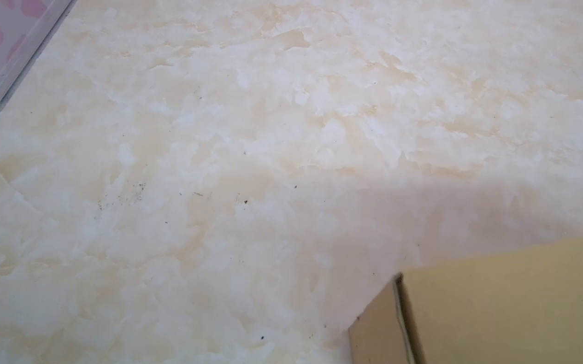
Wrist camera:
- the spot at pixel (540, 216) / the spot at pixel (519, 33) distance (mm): 225
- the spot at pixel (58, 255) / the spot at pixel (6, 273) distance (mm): 40
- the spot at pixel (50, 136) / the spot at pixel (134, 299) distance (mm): 185
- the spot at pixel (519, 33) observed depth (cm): 36
